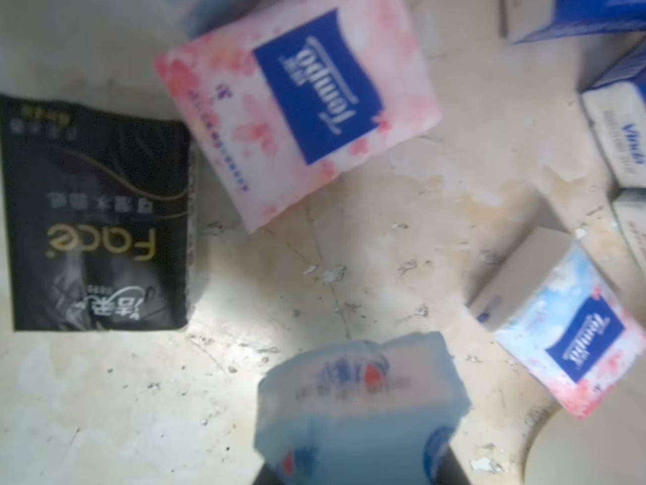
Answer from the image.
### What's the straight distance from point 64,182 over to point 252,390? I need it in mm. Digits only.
97

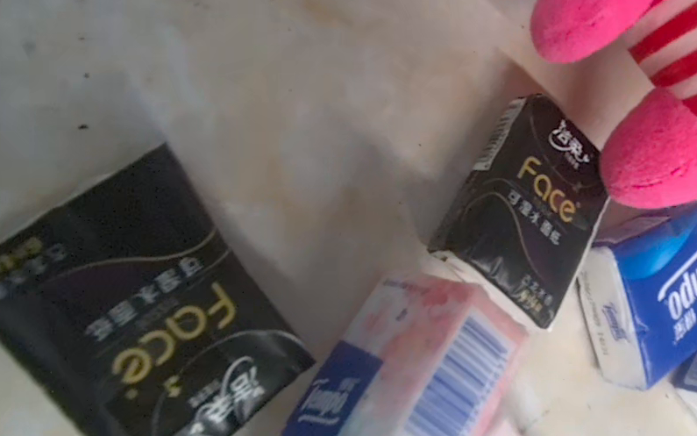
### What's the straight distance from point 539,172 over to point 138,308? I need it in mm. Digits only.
117

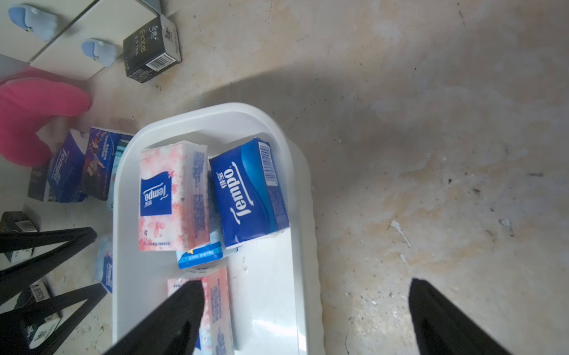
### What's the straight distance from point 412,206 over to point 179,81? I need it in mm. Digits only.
268

